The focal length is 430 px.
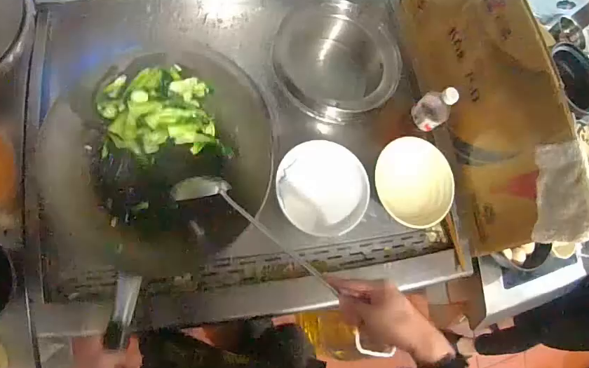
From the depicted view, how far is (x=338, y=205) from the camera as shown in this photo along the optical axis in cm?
89.7

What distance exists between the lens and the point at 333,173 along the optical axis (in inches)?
35.22

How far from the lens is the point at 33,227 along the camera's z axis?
0.72 metres

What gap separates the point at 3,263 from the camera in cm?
64.4

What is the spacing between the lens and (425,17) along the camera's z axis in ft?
3.31

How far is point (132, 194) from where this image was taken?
0.77 metres

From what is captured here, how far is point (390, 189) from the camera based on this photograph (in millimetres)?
894

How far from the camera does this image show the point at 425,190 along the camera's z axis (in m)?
0.92

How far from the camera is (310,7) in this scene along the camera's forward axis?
104.9 cm
